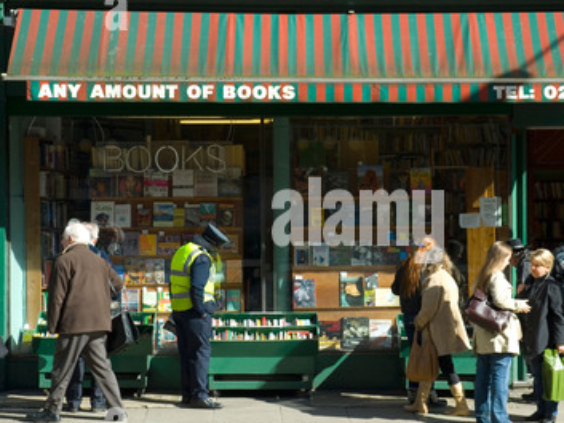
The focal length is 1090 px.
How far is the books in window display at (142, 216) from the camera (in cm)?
1244.5
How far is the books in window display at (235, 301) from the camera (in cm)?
1251.6
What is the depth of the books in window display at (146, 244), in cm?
1247.7
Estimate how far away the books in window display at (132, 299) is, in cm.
1251.6
